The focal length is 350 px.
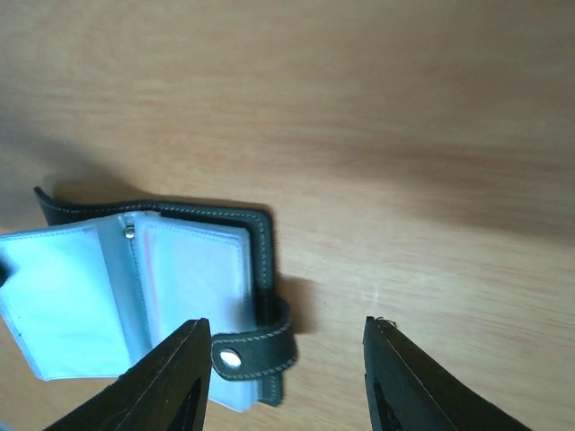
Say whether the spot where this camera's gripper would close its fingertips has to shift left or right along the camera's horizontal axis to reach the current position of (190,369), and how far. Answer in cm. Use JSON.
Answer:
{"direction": "left", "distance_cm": 2.3}

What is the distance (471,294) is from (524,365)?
31 mm

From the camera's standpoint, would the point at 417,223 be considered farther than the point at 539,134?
Yes

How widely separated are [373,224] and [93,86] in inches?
5.76

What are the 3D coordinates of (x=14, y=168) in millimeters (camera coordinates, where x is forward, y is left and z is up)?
(218, 168, 28)

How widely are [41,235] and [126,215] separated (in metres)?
0.04

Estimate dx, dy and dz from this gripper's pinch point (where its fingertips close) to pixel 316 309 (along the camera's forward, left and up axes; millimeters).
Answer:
(57, -13, -8)

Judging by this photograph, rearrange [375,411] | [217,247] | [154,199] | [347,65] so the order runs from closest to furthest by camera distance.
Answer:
[375,411]
[347,65]
[217,247]
[154,199]

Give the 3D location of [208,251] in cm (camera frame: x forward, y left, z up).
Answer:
(15.3, 3.3, -1.7)

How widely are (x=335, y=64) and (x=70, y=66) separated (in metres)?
0.14

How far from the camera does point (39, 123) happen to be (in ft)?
0.64

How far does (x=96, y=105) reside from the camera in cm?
17.2

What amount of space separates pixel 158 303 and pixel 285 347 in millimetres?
75

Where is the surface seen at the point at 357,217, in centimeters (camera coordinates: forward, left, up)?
(13.2, -2.7, -0.2)

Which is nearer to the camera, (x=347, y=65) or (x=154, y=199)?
(x=347, y=65)

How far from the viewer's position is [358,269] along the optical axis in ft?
0.46

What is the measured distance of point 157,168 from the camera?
167 millimetres

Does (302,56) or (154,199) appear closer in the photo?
(302,56)

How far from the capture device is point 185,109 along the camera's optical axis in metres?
0.15

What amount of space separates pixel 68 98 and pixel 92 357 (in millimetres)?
136

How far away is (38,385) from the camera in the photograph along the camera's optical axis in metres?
0.30

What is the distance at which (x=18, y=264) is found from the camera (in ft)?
0.53

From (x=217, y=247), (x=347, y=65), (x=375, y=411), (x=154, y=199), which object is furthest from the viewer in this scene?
(x=154, y=199)

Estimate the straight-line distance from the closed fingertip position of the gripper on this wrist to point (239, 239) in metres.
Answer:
0.06

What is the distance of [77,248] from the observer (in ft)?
0.53

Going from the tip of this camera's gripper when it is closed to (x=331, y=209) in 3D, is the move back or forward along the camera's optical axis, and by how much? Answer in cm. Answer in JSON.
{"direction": "forward", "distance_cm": 4.0}

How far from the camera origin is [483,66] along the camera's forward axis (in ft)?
0.34
